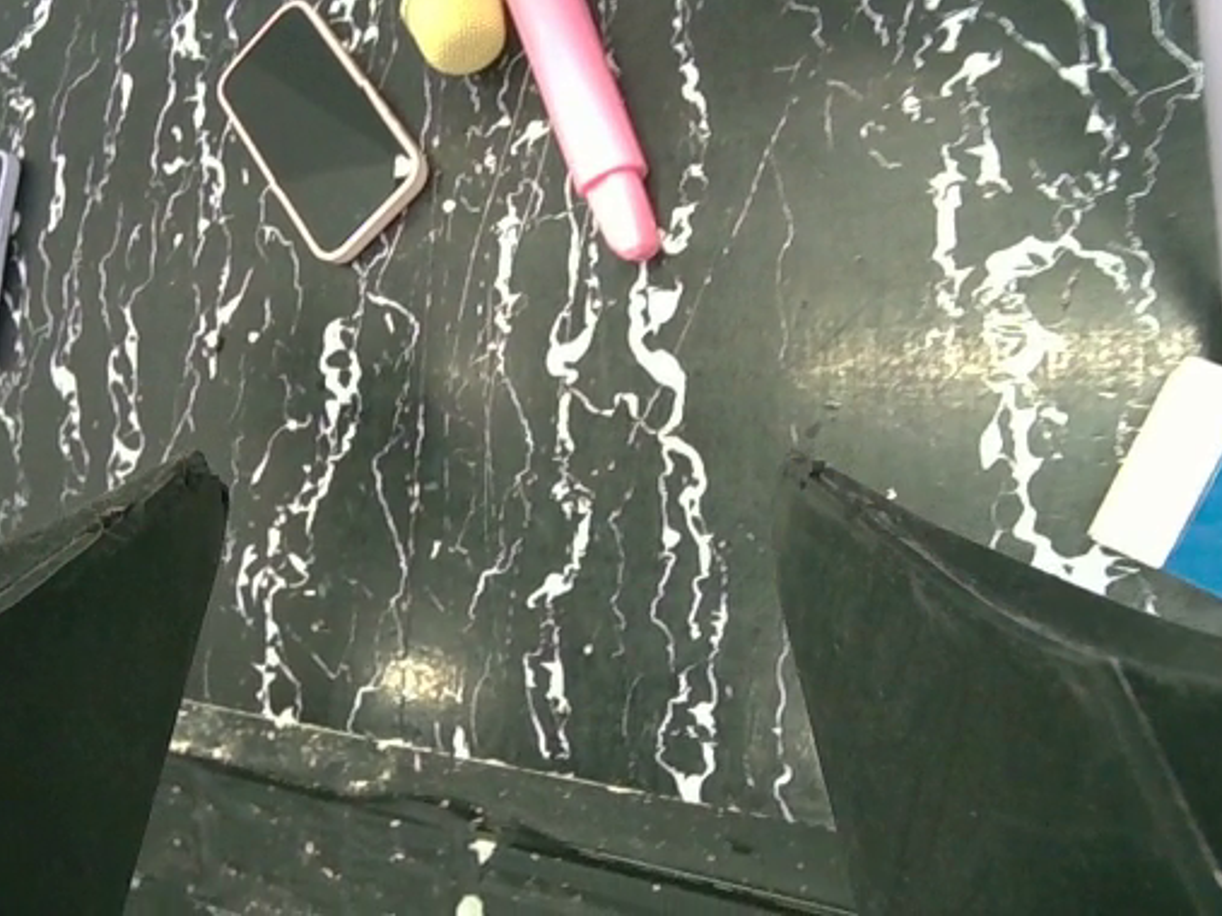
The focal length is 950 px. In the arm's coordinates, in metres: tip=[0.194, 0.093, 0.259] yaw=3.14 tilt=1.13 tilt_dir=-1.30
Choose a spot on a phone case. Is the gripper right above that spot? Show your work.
Phone case: pixel (413, 186)
Spot straight below the gripper: (815, 508)
Offset right in the image ≈ -0.182 m
Offset up in the image ≈ 0.159 m
Image right, in the arm's axes = (cos(yaw), sin(yaw)) = (cos(3.14), sin(3.14)) = (-1.000, 0.002)
Image up, in the arm's axes = (-sin(yaw), cos(yaw)) = (-0.002, -1.000)
Move = offset right × image right + offset up × image up = -0.182 × (-1.000, 0.002) + 0.159 × (-0.002, -1.000) = (0.182, -0.159) m
New position = tip + move = (0.194, 0.093) + (0.182, -0.159) = (0.376, -0.066) m
Length of the move = √(0.182² + (-0.159)²) = 0.242 m
Lined up (within 0.02 m)? 0.242 ≥ 0.02, so no
